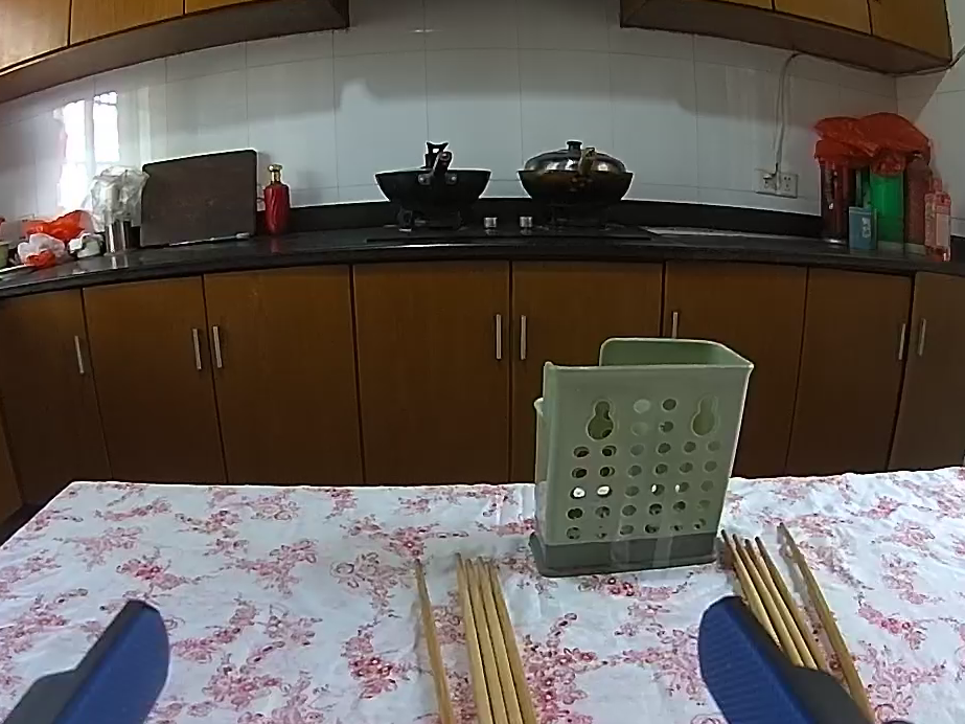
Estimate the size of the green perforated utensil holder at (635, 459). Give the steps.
True size ≈ 15.4 cm
Edge pixels: (637, 569), (644, 338)
Apparent size = √((644 - 637)² + (569 - 338)²) = 231 px
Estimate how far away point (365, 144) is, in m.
1.87
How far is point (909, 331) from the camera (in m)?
1.44
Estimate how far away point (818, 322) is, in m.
1.45
